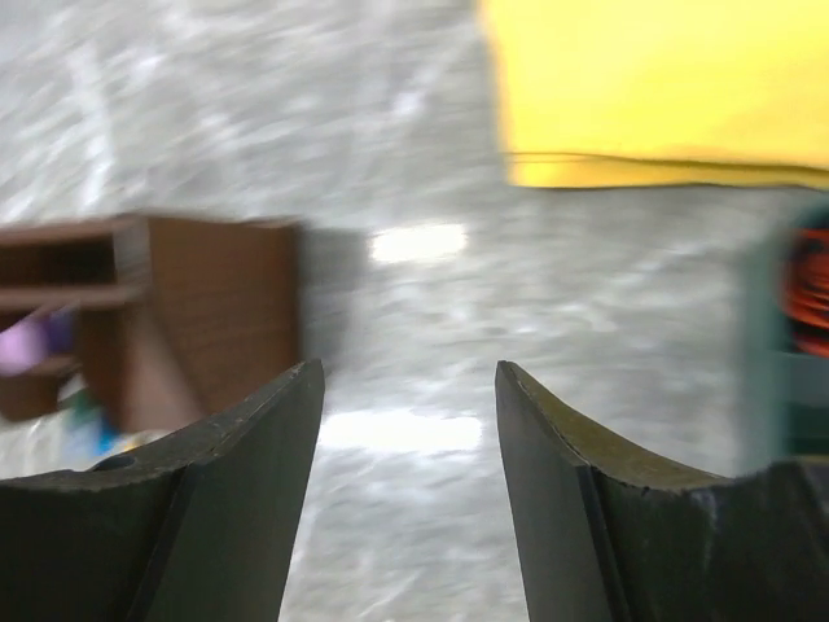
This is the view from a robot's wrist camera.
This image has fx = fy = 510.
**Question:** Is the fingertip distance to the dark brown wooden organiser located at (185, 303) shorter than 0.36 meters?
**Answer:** yes

